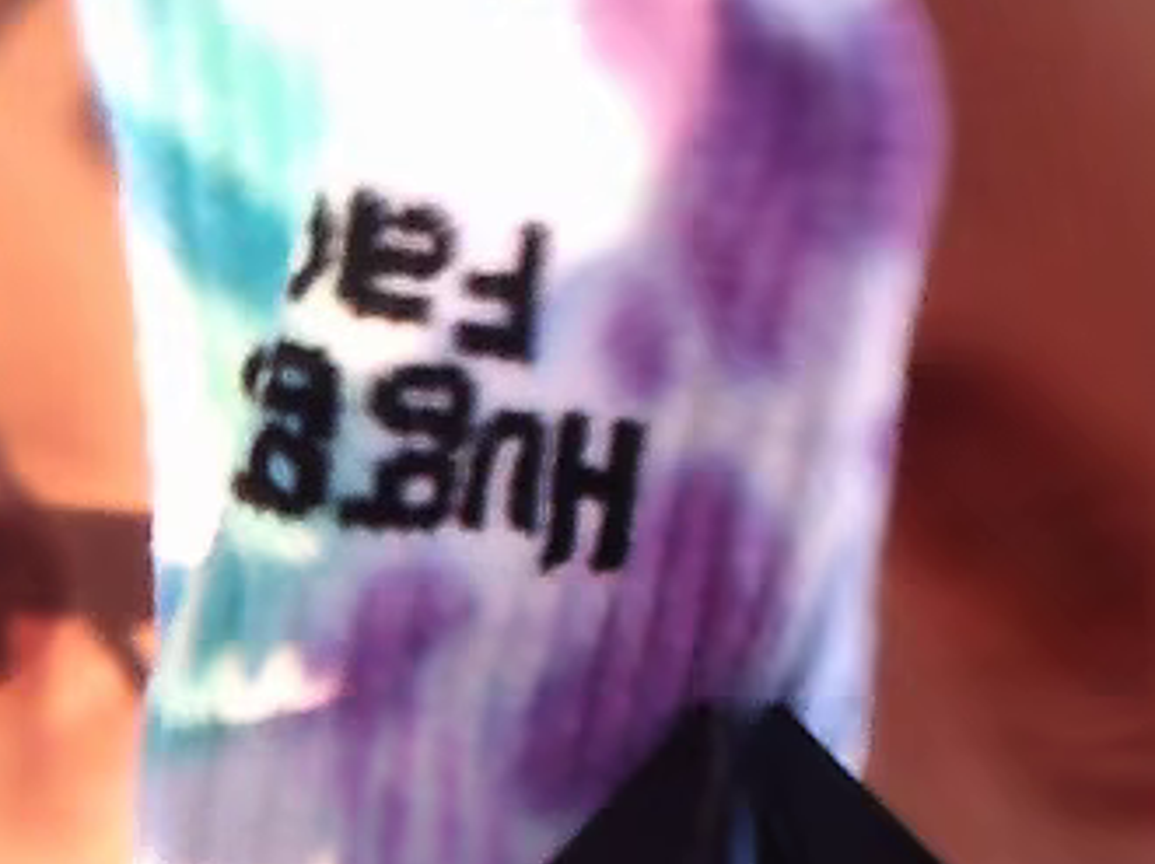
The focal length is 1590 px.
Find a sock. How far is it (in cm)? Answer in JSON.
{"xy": [502, 29], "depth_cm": 12.3}
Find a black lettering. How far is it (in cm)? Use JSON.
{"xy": [610, 484], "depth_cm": 12.5}
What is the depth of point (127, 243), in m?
0.141
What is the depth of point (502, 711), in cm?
12.6
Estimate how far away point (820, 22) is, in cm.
12.4
